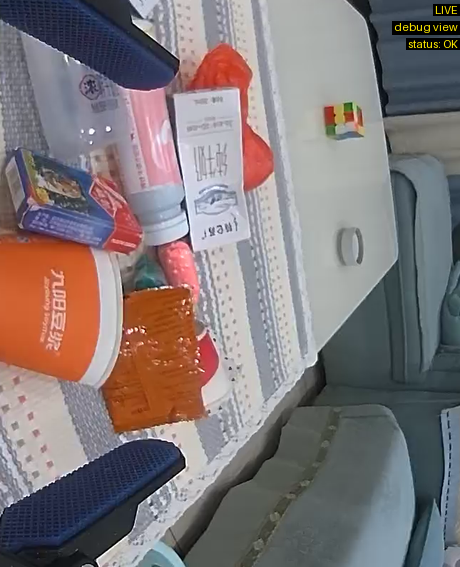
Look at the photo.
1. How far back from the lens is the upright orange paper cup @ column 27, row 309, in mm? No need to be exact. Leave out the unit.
213
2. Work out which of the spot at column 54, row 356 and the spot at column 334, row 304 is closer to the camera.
spot at column 54, row 356
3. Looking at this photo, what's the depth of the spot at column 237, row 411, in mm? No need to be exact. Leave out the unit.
465
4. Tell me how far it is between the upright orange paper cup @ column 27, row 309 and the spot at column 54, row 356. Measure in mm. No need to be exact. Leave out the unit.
34
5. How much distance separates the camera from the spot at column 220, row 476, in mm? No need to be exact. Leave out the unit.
1082
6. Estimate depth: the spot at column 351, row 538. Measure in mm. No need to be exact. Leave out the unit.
822
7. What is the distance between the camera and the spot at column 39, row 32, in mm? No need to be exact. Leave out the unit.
77
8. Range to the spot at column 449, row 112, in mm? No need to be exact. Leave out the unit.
1909
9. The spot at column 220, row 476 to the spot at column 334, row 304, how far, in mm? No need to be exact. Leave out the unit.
624
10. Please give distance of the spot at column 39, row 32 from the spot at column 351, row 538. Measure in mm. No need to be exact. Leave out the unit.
1007
